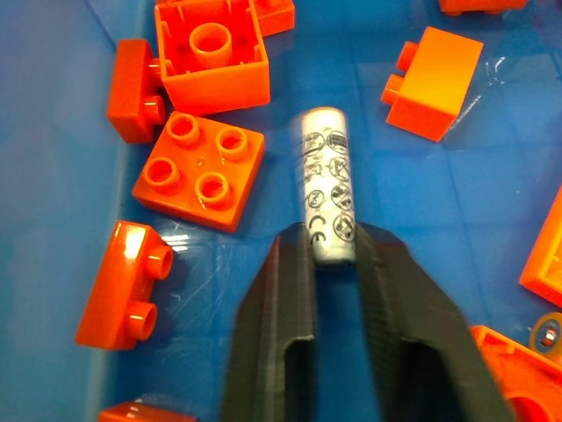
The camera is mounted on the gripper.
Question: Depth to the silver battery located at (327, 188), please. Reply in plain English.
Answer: Somewhere near 10.3 centimeters.

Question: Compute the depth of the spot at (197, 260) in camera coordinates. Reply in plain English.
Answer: Approximately 10.5 centimeters.

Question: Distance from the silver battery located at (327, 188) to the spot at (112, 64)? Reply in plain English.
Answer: It's about 9.1 centimeters.

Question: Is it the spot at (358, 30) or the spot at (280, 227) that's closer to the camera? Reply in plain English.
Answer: The spot at (280, 227) is nearer the lens.

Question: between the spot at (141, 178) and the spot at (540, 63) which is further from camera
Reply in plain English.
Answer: The spot at (540, 63).

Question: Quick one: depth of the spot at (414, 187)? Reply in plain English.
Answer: The spot at (414, 187) sits about 11.5 centimeters away.

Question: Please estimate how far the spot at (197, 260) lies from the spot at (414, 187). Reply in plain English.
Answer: Looks like 7.4 centimeters.

